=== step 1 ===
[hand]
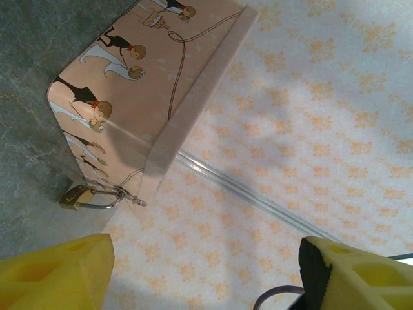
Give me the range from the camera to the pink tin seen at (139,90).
159 millimeters
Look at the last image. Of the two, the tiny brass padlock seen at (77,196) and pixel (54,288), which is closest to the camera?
pixel (54,288)
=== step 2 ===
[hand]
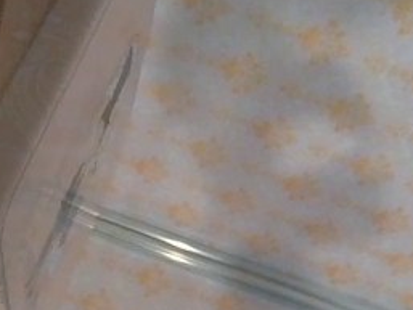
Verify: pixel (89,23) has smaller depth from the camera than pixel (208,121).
yes
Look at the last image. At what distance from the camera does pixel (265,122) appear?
739 millimeters
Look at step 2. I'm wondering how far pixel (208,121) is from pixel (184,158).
80 millimeters
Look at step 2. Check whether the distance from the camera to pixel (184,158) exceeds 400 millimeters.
yes
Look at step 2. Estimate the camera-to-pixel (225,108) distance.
738 millimeters
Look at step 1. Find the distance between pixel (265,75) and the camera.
588 millimeters
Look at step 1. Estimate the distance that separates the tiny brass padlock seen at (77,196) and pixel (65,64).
155 millimeters
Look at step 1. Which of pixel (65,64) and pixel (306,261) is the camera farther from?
pixel (65,64)
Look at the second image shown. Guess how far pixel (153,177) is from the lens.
857 millimeters
